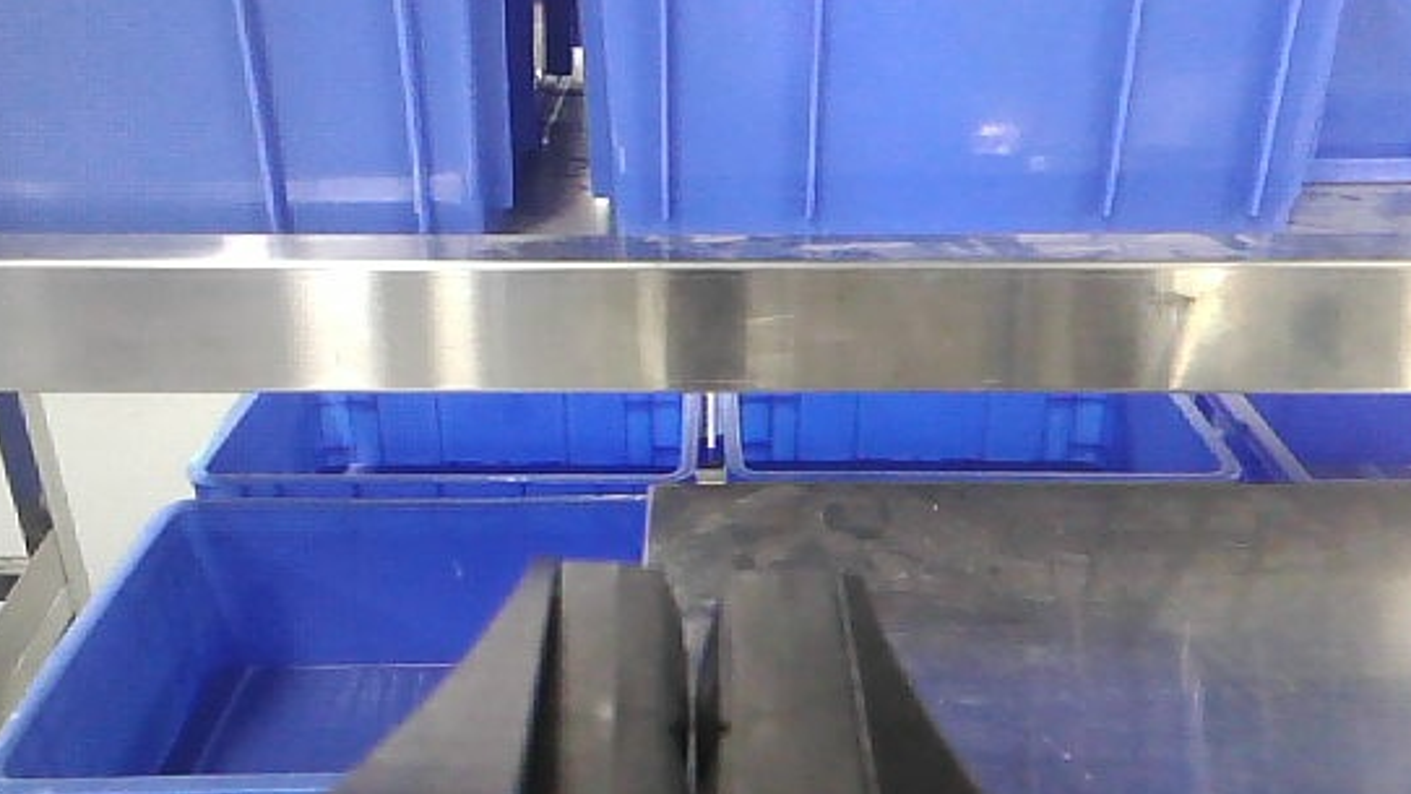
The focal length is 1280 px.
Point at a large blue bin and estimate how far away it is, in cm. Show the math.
Pixel: (855, 32)
Edges: (584, 24), (1336, 24)
Span in pixels = 1336 - 584 = 752 px
True span ≈ 32.7 cm
Depth = focal length * true span / span in pixels = 1280 * 32.7 / 752 = 55.7 cm
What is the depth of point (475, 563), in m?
1.130
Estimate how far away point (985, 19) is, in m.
0.536
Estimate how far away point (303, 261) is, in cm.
54.6
